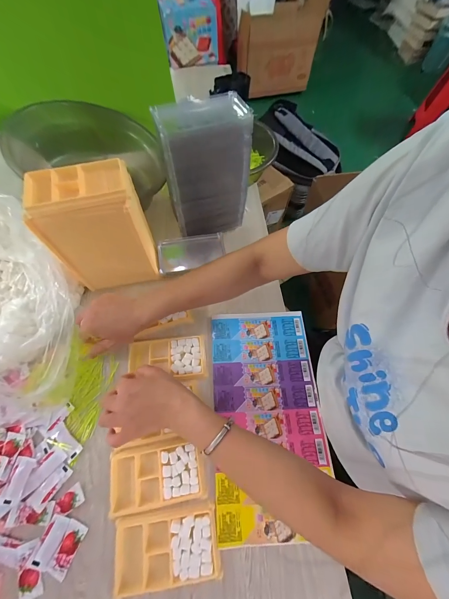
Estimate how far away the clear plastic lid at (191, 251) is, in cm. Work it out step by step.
Endpoints: (158, 260), (224, 247)
Physical size ≈ 15.3 cm
Size in pixels = sqrt((224 - 158)^2 + (260 - 247)^2) = 67 px
Focal length ≈ 250 px
Depth = focal length * physical size / size in pixels = 250 * 15.3 / 67 = 57.1 cm
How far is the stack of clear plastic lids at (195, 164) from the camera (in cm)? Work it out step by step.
Endpoints: (202, 99), (201, 235)
Physical size ≈ 25.3 cm
Size in pixels = sqrt((202 - 201)^2 + (235 - 99)^2) = 136 px
Depth = focal length * physical size / size in pixels = 250 * 25.3 / 136 = 46.5 cm
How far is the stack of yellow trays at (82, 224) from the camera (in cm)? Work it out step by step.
Endpoints: (79, 164), (101, 289)
Physical size ≈ 21.3 cm
Size in pixels = sqrt((101 - 79)^2 + (289 - 164)^2) = 127 px
Depth = focal length * physical size / size in pixels = 250 * 21.3 / 127 = 41.9 cm
